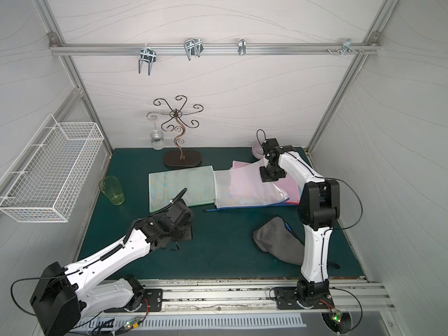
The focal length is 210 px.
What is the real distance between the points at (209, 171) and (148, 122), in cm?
41.3
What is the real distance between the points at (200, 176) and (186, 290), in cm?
53.6
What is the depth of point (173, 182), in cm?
109.9
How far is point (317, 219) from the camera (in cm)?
58.5
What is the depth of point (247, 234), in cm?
93.0
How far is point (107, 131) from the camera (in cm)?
115.9
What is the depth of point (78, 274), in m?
0.428
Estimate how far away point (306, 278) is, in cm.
66.3
